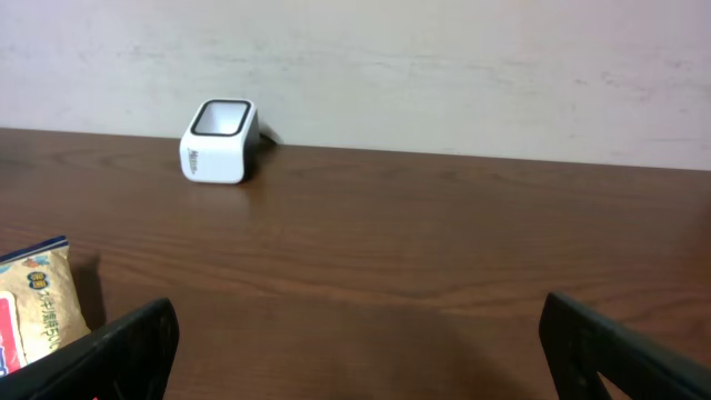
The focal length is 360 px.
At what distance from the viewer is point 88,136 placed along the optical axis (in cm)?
64.0

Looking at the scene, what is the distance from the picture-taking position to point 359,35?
52.4cm

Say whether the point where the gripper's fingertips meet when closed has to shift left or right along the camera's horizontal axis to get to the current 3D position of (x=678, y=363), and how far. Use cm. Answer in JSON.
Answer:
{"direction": "right", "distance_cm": 5.6}

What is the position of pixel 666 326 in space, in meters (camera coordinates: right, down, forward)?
(0.265, 0.108, 0.302)

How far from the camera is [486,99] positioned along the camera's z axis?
55.1cm

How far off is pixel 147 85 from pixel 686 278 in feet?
2.505

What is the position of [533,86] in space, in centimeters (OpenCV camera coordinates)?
(27.1, -16.8, 53.5)

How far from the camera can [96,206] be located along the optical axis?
445mm

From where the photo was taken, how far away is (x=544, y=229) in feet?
1.379

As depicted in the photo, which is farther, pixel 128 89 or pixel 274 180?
pixel 128 89

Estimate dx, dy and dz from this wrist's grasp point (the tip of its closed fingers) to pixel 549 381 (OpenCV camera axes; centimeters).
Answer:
(14.2, 9.7, 16.2)

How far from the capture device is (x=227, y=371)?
0.259m

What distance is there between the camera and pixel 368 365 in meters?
0.266

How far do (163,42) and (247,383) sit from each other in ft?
1.748

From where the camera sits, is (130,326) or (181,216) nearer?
(130,326)

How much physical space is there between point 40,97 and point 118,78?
16.2cm

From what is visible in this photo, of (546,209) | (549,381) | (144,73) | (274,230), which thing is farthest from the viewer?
(144,73)

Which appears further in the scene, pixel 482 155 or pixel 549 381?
pixel 482 155

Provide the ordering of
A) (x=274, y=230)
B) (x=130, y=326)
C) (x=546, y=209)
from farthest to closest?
(x=546, y=209), (x=274, y=230), (x=130, y=326)

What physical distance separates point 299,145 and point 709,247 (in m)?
0.557

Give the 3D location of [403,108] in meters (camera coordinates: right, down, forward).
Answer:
(0.082, -0.143, 0.571)

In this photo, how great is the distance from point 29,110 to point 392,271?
72.3 cm

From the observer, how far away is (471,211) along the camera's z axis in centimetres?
45.1

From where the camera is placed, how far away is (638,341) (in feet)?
0.222

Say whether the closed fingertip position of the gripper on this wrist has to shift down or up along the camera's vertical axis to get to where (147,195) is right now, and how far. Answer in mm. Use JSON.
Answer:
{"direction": "up", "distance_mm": 39}

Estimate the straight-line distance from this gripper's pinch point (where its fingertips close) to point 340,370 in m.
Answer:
0.191

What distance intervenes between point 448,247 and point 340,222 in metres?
0.125
